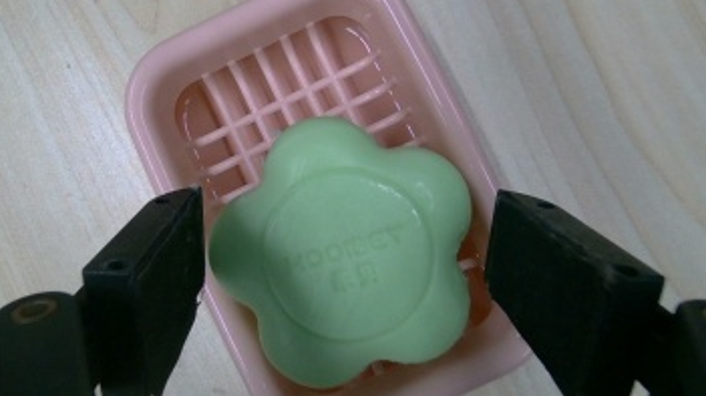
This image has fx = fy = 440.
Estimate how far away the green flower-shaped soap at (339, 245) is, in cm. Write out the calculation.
True size ~ 6.2 cm
Opposite edges: (336, 385), (342, 122)
Size in the image = sqrt((342 - 336)**2 + (385 - 122)**2) = 263 px
Distance from the camera = focal length * true size / size in the image = 440 * 6.2 / 263 = 10.4 cm
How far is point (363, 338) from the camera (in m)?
0.097
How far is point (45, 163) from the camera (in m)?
0.154
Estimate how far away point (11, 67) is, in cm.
15.6
